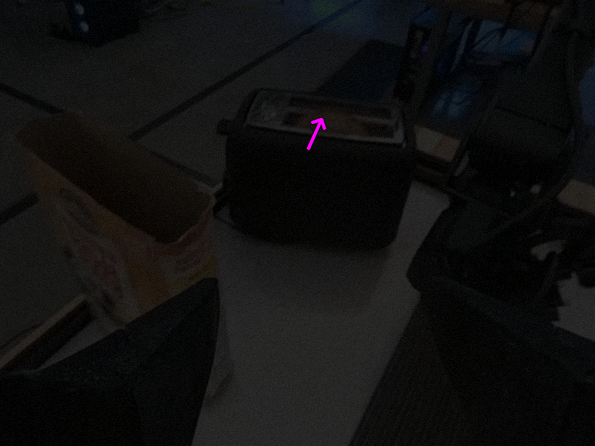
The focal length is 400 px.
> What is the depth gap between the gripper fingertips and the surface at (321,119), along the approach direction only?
About 417mm.
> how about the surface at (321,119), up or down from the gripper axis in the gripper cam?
Up.
